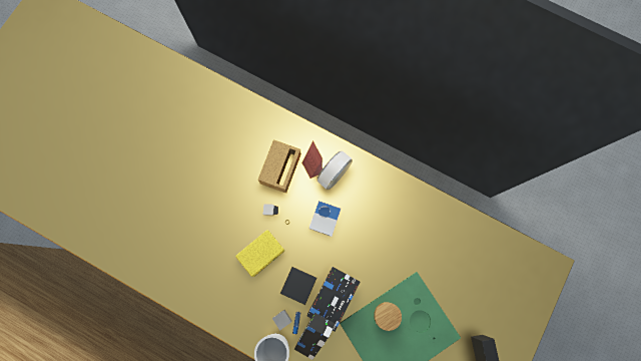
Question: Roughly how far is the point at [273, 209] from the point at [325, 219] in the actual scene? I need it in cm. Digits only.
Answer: 11.2

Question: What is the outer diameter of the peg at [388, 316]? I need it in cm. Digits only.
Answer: 5.5

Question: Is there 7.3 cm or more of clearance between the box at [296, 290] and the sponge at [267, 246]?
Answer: No.

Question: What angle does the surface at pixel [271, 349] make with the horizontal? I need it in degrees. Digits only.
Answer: 0

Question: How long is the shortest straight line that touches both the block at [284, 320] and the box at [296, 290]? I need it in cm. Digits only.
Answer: 2.6

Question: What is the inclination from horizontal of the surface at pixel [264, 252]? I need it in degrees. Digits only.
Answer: 0

